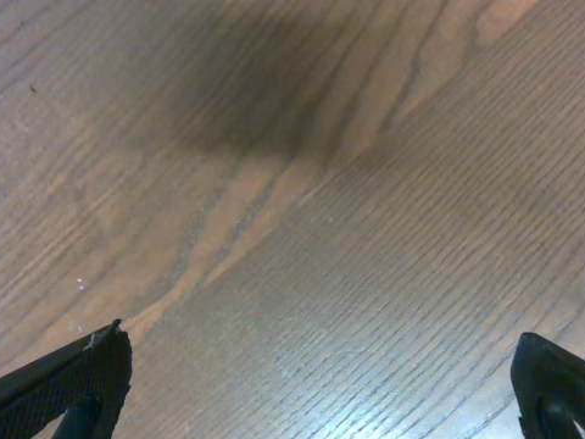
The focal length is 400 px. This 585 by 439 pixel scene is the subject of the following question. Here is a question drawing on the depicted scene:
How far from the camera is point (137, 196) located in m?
0.26

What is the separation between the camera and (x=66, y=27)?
0.886ft

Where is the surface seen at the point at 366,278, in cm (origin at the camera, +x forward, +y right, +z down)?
(23.3, 4.4, 3.5)

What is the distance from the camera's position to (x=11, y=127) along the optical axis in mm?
272

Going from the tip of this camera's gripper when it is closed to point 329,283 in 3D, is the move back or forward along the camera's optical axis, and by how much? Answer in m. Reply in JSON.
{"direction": "forward", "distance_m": 0.141}

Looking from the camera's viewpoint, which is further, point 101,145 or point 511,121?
point 101,145

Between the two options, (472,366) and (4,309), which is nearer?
(472,366)

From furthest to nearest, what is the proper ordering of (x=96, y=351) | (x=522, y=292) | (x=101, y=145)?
(x=101, y=145), (x=522, y=292), (x=96, y=351)

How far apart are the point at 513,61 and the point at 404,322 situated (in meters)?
0.17

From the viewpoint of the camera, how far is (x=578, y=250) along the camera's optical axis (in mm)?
216

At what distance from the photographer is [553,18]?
0.22 m

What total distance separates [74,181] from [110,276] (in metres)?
0.07

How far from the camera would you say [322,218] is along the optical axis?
0.24 meters

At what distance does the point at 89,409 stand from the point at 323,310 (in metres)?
0.16

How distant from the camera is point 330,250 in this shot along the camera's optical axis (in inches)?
9.32

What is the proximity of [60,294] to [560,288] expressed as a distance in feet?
1.00

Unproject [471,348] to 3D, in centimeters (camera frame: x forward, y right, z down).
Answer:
(22.2, 10.3, 7.4)

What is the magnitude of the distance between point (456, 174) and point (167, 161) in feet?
0.58

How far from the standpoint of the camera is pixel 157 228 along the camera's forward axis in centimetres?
25.4

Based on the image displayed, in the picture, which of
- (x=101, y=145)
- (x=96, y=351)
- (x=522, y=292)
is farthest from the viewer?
(x=101, y=145)

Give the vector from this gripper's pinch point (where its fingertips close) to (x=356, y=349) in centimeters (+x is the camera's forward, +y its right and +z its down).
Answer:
(13.7, 3.2, 4.2)

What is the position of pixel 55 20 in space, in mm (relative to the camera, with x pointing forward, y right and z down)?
(271, -158, -133)

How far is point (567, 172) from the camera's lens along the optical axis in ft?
0.72

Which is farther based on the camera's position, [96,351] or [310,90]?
[310,90]

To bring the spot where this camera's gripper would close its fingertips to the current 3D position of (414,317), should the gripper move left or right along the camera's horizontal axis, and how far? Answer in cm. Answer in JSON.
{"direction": "right", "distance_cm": 6.6}

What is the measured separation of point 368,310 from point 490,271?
74 mm

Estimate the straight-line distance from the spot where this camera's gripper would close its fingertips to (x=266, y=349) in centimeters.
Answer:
15.3
